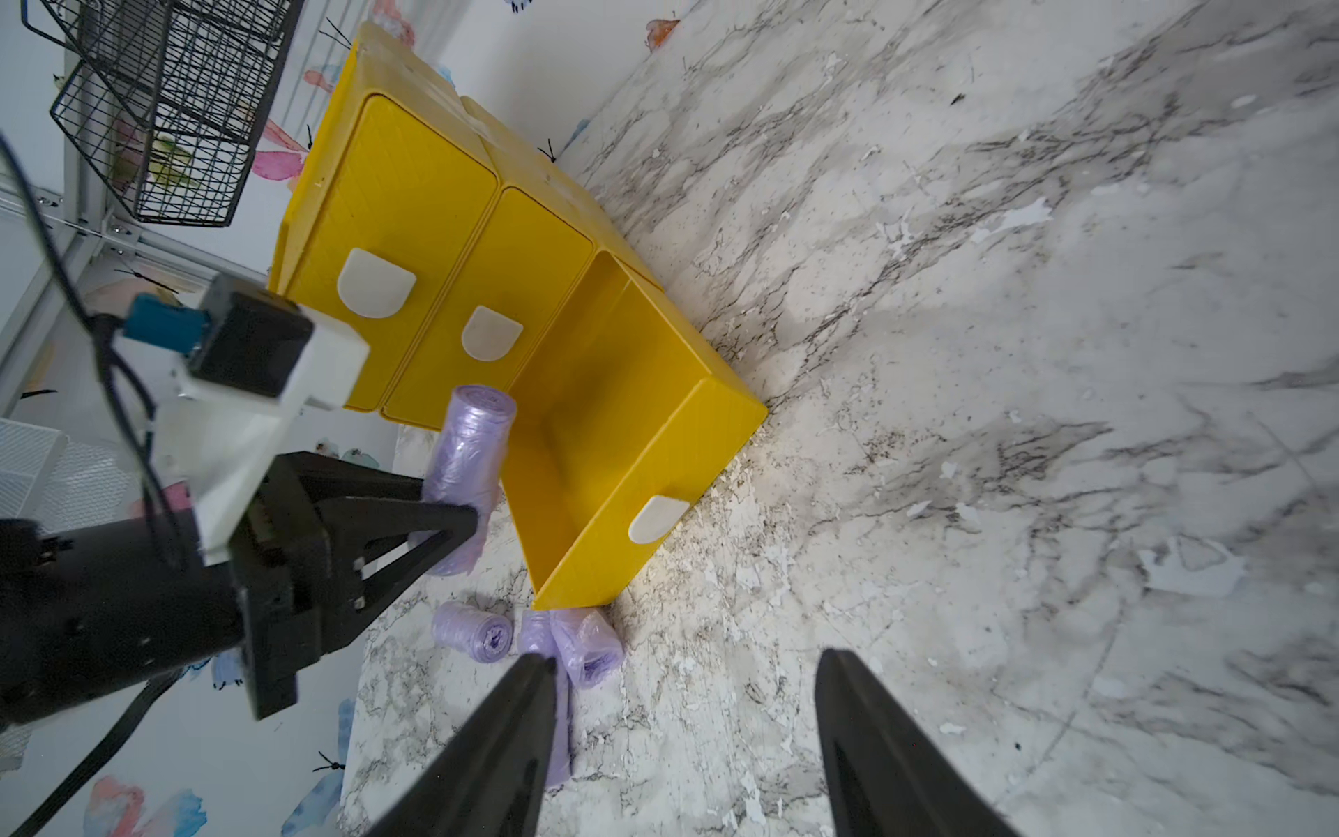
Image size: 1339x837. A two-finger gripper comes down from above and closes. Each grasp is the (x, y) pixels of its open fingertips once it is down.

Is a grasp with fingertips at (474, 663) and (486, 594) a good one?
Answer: Yes

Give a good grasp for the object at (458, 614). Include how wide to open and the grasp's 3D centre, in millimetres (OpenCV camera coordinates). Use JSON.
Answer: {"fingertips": [[458, 656], [507, 603]], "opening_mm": 90, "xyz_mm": [-178, 187, 436]}

